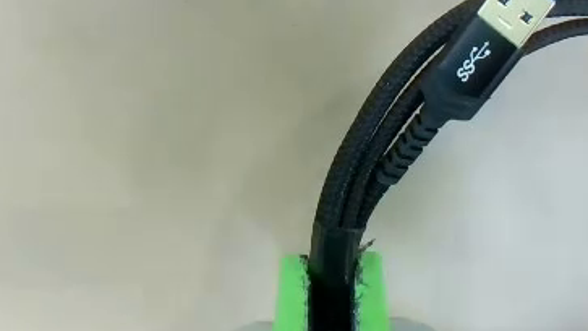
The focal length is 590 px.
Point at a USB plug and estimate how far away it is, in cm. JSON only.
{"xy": [483, 51], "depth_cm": 11.9}
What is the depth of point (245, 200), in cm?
18.9
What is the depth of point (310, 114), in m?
0.182
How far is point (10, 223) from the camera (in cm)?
19.2
